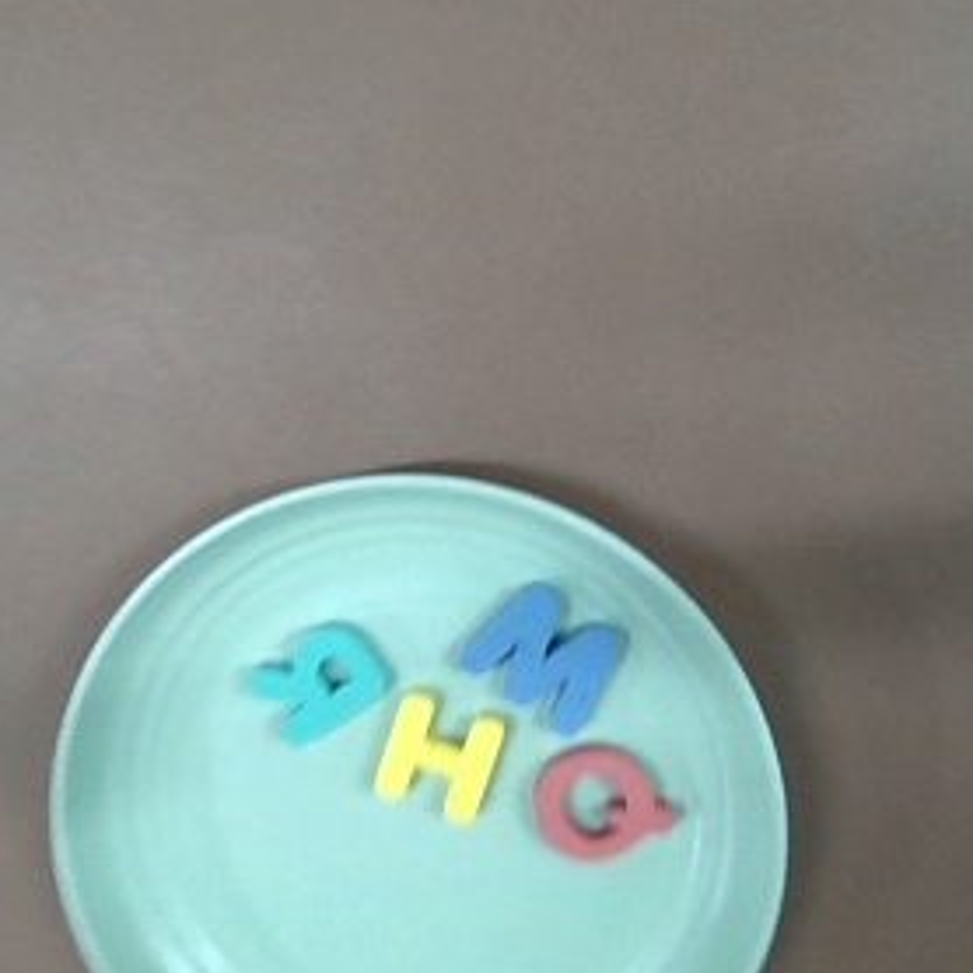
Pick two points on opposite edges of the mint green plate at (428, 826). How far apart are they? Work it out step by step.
True span ≈ 19.9 cm
Opposite edges: (54, 826), (785, 826)
Span in pixels = 785 − 54 = 731 px
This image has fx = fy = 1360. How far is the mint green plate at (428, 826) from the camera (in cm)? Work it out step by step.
Depth = focal length × true span ÷ span in pixels = 1360 × 19.9 ÷ 731 = 37.0 cm
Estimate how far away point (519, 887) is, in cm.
38.7
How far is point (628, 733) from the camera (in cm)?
37.4
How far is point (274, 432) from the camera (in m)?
0.377
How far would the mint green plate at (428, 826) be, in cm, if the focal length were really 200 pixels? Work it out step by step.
Depth = focal length × true span ÷ span in pixels = 200 × 19.9 ÷ 731 = 5.4 cm
